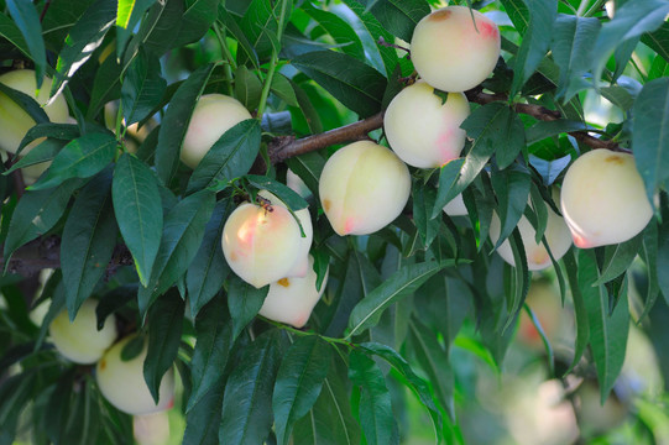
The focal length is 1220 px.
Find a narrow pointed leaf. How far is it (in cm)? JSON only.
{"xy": [137, 211], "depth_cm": 84.4}
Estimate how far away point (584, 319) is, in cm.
105.2
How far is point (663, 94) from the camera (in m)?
0.799
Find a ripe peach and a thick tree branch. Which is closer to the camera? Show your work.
Ripe peach: pixel (604, 199), depth ≈ 85.3 cm
Thick tree branch: pixel (377, 122), depth ≈ 97.5 cm
Depths: 85.3 < 97.5
Closer to the camera: ripe peach
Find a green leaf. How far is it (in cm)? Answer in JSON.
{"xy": [88, 241], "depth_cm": 92.2}
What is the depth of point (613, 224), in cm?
85.5
